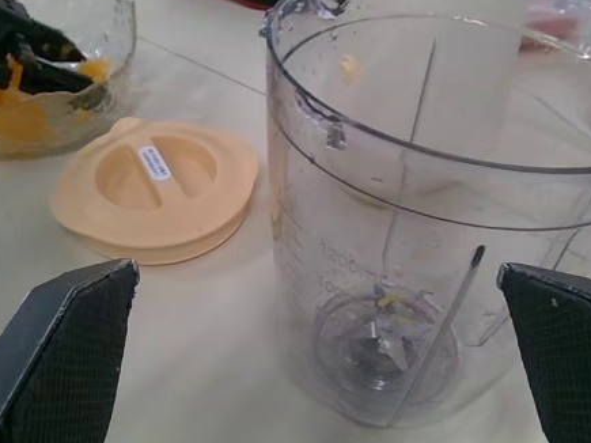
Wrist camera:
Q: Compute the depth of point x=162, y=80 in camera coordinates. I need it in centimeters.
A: ~46.7 cm
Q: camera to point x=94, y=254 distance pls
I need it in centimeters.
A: ~31.5 cm
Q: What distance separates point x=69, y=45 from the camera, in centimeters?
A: ~38.9 cm
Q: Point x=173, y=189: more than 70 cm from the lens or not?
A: No
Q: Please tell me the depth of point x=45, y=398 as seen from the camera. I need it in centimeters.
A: ~6.0 cm
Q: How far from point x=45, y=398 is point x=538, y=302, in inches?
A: ~3.0 in
